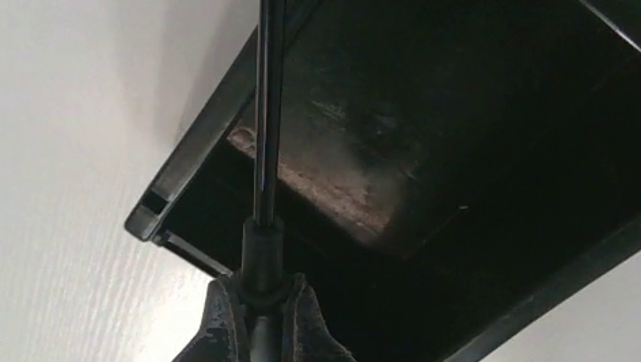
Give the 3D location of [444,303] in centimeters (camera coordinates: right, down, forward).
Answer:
(4.5, 4.5, 21.4)

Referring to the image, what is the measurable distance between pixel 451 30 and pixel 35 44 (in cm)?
17.0

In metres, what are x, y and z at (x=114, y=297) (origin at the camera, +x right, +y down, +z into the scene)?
(-0.114, 0.065, 0.314)

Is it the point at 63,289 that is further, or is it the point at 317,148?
the point at 63,289

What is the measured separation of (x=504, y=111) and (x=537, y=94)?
0.013 metres

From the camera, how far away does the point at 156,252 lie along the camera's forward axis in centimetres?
29.3

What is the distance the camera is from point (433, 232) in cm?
25.8

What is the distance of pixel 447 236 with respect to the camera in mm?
250

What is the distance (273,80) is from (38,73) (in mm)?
177

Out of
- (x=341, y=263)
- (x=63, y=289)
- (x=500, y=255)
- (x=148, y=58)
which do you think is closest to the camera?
(x=500, y=255)

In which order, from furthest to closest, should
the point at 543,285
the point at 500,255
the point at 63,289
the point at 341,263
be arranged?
the point at 63,289 > the point at 341,263 > the point at 500,255 > the point at 543,285

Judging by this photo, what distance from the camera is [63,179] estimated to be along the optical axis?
0.278m

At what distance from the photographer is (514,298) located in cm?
17.7

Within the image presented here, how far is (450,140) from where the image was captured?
237mm

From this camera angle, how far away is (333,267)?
267 mm

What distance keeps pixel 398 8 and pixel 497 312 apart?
0.111 meters

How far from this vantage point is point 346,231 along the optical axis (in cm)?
26.4

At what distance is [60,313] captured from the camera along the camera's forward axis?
327mm

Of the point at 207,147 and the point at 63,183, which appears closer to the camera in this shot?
the point at 207,147

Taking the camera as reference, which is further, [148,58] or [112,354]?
[112,354]

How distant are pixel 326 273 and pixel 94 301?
14.3 centimetres

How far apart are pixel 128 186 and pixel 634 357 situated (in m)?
0.256

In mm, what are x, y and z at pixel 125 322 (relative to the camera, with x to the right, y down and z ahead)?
(-111, 80, 322)
